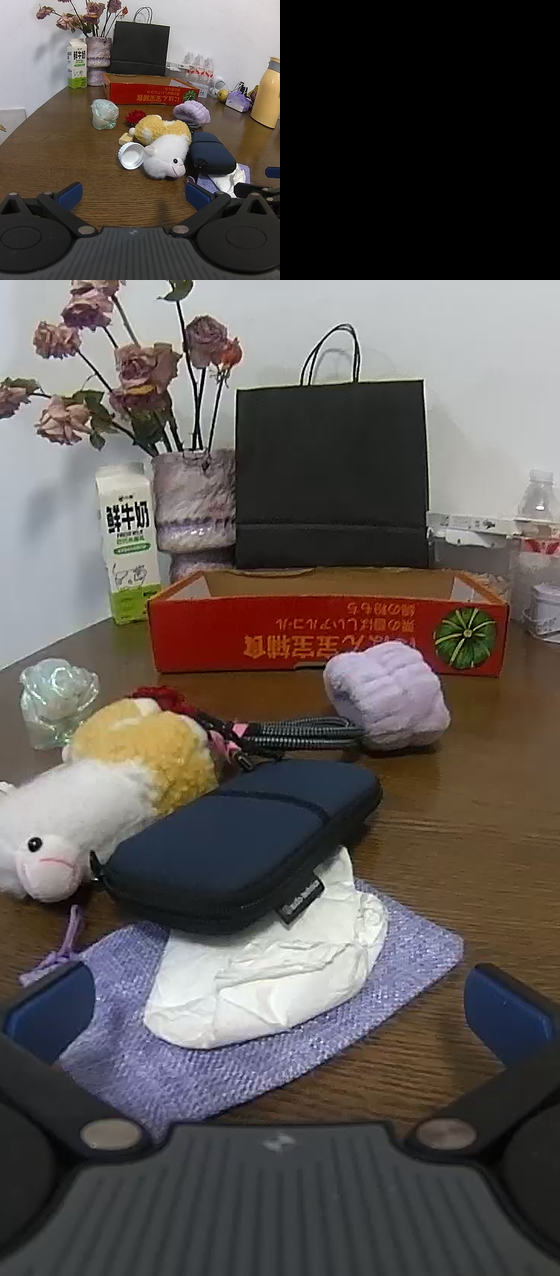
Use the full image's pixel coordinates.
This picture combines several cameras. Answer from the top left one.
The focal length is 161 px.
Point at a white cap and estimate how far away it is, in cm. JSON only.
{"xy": [132, 155], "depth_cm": 23.4}
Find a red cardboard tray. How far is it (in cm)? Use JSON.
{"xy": [147, 92], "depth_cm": 48.9}
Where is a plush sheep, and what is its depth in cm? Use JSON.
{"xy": [165, 146], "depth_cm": 22.1}
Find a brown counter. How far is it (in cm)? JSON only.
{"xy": [49, 151], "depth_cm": 25.9}
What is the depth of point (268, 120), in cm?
49.9
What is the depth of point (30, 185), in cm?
18.9
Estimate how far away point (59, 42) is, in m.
0.67
